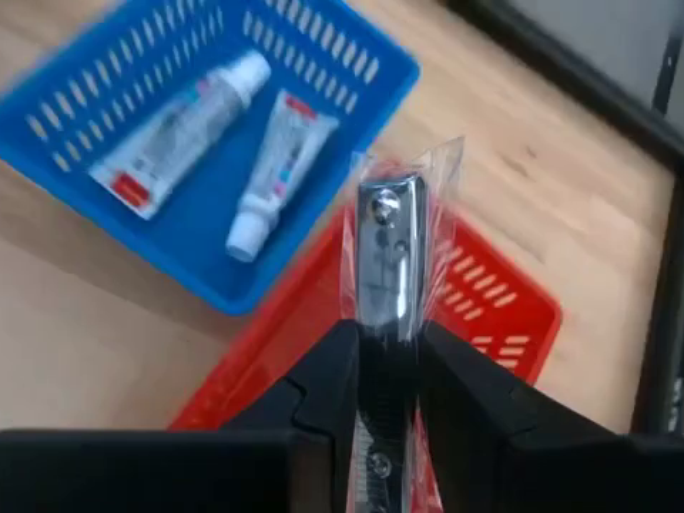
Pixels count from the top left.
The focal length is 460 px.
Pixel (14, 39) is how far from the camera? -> I'd estimate 22.4cm.
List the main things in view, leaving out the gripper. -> Blue basket, red basket, two white tubes, wrapped nail clipper, wooden surface.
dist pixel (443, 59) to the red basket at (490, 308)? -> Somewhere around 17.5cm.
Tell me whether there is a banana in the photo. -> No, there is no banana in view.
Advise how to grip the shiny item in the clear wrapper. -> Pinch it firmly by its sides.
